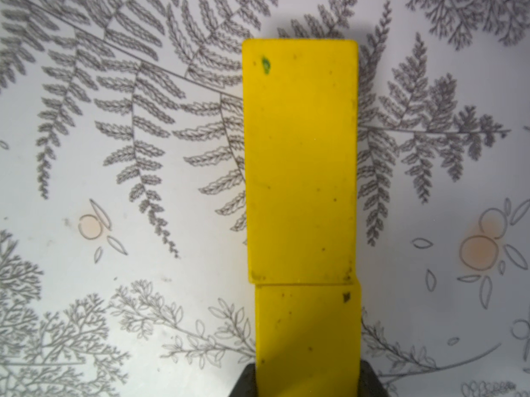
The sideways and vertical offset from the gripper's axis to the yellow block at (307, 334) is 0 centimeters to the right and 2 centimeters up.
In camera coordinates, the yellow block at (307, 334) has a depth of 8 centimeters.
